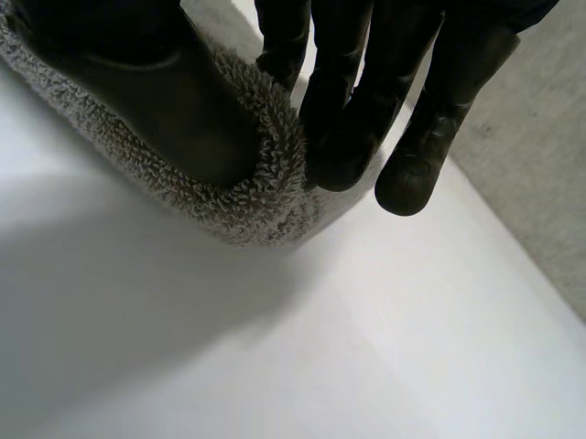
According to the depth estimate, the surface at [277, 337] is 0.15m from the camera.
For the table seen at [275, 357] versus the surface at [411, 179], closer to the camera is the surface at [411, 179].
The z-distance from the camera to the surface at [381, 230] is 0.28m.
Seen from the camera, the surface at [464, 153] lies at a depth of 0.64m.
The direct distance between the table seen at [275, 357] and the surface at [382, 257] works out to 0.13m.
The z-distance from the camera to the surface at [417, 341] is 0.22m.
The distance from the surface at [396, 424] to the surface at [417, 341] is 0.07m.
